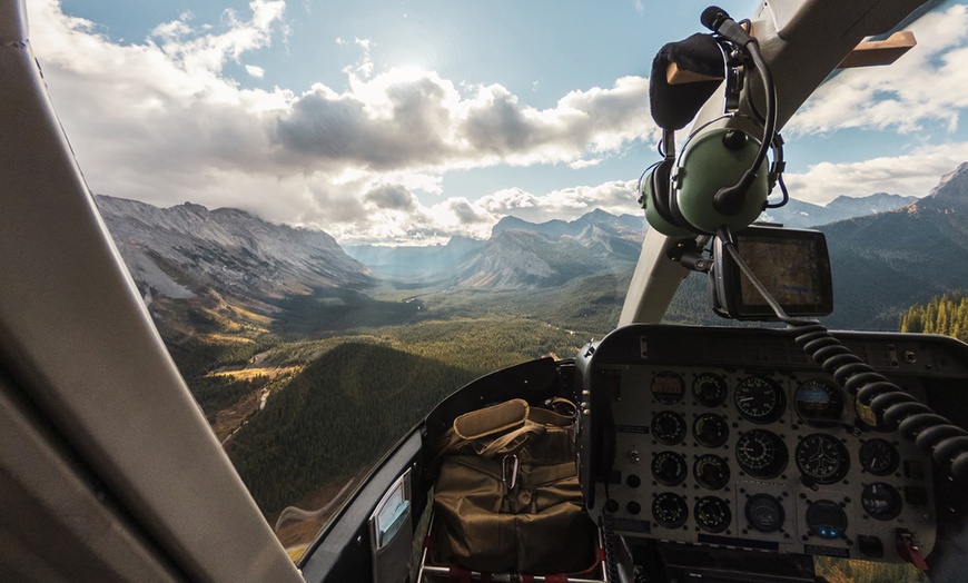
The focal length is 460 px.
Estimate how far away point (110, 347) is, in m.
0.239
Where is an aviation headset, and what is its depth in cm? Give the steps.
Location: (710, 154)
Edges: (703, 231), (717, 9)
Apparent span = sqrt((717 - 703)^2 + (231 - 9)^2) = 222 px
Real span ≈ 22.4 cm
Distance = focal length * real span / apparent span = 460 * 22.4 / 222 = 46.4 cm
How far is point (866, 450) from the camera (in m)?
0.602
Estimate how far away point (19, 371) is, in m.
0.221
